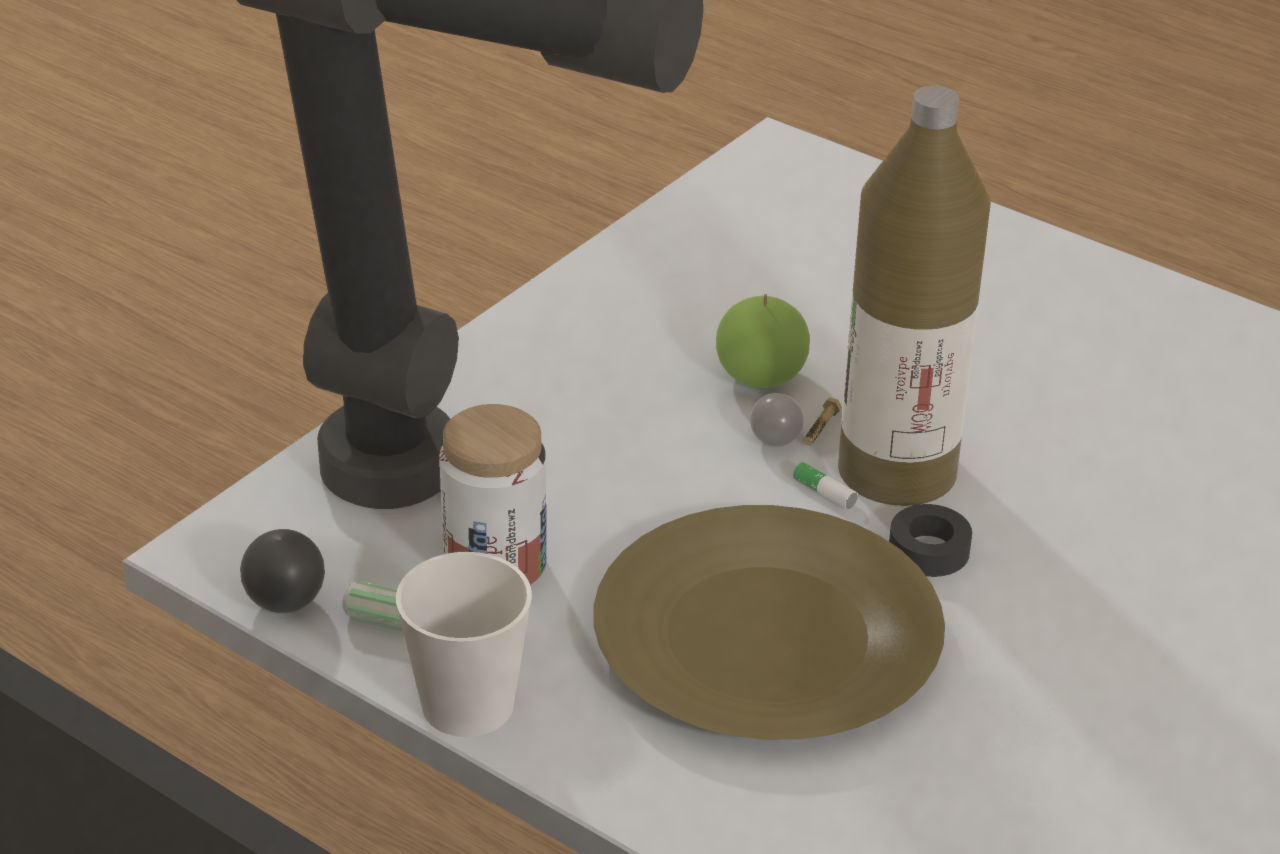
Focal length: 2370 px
closer to viewer the spot at pixel 861,163 vs the jar at 495,486:
the jar at 495,486
estimated depth of the ball at 282,571:
1.6 metres
more distant of the spot at pixel 466,797 / the spot at pixel 574,74:
the spot at pixel 574,74
d(the jar at 495,486, the spot at pixel 247,599):
0.2 metres
point-to-point distance the spot at pixel 801,550–the ball at 282,571:
0.4 metres
